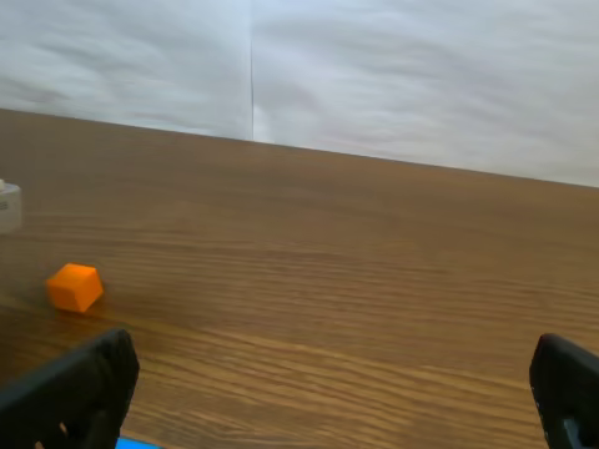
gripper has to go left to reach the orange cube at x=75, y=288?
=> yep
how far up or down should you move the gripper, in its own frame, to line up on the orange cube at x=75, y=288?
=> down: 0.119 m
